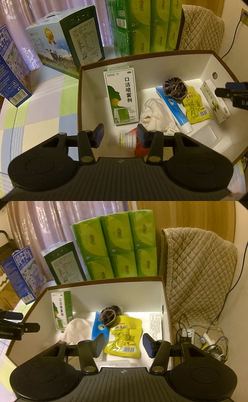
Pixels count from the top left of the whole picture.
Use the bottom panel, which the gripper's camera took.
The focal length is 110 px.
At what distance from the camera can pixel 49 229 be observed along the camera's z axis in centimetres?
98.9

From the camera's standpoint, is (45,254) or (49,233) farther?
(49,233)

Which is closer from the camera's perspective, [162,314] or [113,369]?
[113,369]

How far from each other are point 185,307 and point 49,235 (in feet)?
5.511

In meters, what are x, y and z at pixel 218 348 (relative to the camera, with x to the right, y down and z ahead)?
(0.508, 0.219, 0.436)

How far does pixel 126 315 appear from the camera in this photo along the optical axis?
12.99 inches

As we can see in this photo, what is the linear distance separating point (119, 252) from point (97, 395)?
1.189 feet

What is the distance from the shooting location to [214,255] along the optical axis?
35.8cm

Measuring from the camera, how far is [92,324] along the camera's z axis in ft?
0.978

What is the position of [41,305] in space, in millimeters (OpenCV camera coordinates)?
(-249, -9, 290)

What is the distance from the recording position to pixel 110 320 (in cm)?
28.0

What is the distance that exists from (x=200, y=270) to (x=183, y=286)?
11.2cm

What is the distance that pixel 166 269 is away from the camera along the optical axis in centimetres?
44.1

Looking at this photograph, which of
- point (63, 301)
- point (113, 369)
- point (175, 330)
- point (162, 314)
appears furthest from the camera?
point (175, 330)

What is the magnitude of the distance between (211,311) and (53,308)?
765 mm

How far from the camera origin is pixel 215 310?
1.729 feet

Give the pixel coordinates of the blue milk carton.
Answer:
(22, 274)

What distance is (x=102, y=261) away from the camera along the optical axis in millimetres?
341
